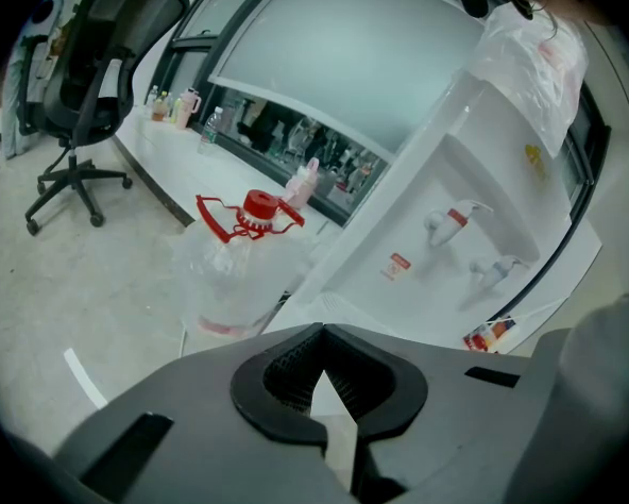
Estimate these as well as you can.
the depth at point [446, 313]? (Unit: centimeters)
23.1 centimeters
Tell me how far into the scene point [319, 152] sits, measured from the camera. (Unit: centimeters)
81.7 centimeters
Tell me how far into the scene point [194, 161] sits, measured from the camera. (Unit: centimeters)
57.0 centimeters
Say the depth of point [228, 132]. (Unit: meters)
0.913 meters
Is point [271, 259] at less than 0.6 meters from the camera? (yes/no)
yes
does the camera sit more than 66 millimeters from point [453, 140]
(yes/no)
yes
